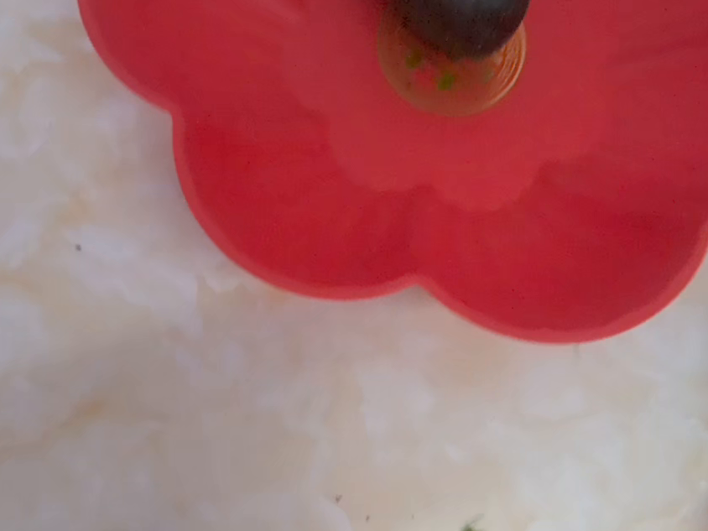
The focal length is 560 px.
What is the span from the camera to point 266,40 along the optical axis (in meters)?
0.232

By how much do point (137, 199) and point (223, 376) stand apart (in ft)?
0.240

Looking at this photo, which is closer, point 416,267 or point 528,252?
point 416,267

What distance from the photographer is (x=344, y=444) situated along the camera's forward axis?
193mm

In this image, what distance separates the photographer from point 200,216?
16.3 cm

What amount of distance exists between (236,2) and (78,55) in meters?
0.069

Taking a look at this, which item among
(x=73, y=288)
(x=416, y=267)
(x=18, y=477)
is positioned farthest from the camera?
(x=73, y=288)

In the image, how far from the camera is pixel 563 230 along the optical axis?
0.654 ft

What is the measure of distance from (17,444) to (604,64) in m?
0.260

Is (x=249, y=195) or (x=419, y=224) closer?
(x=249, y=195)

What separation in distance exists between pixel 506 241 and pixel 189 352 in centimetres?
11.9

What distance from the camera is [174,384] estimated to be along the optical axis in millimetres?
198

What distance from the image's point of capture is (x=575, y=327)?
15.4 centimetres

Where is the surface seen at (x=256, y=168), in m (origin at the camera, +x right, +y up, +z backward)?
(-0.032, 0.028, -0.190)

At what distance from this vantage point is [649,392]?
201 millimetres

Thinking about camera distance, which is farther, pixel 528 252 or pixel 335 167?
pixel 335 167

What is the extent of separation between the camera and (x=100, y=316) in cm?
20.5

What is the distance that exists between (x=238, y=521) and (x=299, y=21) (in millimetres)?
182

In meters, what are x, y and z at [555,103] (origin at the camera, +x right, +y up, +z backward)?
(0.079, 0.058, -0.235)

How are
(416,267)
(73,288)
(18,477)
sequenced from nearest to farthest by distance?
(416,267), (18,477), (73,288)

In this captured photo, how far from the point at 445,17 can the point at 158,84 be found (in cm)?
10.1

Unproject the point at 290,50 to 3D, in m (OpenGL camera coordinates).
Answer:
(-0.026, 0.078, -0.237)

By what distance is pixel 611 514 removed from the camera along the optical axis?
18.7 centimetres
